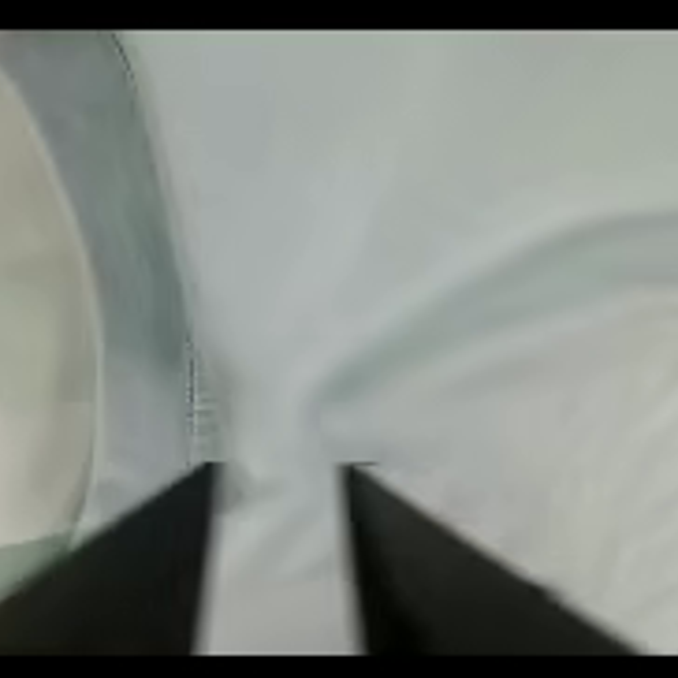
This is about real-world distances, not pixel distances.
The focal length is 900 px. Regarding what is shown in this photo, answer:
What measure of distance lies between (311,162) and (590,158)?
83 millimetres

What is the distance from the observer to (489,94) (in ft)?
0.735

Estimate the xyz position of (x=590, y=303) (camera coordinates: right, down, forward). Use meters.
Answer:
(0.076, -0.011, 0.274)

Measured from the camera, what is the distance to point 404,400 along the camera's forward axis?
26.1 cm

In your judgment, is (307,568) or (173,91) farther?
(307,568)

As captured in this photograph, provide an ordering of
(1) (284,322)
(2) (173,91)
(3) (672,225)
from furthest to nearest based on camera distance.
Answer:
(3) (672,225) → (1) (284,322) → (2) (173,91)

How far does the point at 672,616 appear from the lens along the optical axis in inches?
15.22

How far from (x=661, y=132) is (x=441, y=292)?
0.247 feet

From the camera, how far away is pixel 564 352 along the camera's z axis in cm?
27.9

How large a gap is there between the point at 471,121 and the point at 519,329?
0.226 feet

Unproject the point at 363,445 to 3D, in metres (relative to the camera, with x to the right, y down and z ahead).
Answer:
(0.007, 0.031, 0.262)

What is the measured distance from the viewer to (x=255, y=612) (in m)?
0.276

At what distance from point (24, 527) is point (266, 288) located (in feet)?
0.287

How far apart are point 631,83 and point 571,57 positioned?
0.88 inches

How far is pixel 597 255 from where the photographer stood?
0.870ft

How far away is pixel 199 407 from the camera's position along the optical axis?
0.231 metres

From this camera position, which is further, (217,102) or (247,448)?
(247,448)

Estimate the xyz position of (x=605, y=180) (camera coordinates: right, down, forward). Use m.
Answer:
(0.074, -0.044, 0.253)

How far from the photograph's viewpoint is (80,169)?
0.189 meters

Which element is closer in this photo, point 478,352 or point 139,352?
point 139,352

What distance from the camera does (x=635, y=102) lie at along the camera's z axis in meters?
0.244

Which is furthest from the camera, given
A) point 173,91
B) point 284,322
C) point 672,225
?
point 672,225

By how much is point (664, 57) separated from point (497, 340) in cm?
8.7
